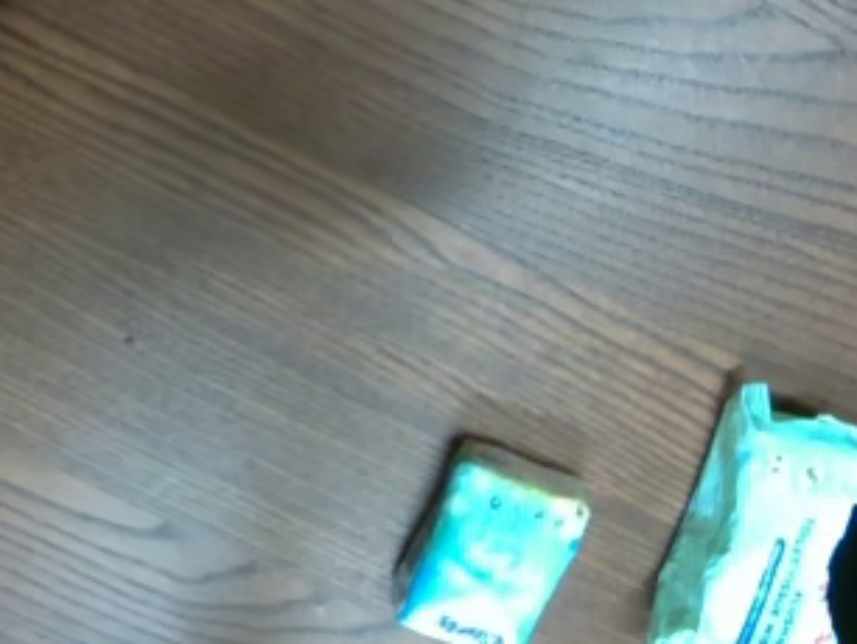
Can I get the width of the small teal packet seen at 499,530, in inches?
About 2 in.

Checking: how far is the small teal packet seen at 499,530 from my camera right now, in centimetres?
Close to 34 cm.

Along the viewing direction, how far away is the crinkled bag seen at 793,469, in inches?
Approximately 13 in.

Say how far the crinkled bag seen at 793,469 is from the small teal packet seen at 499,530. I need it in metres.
0.11 m or so.

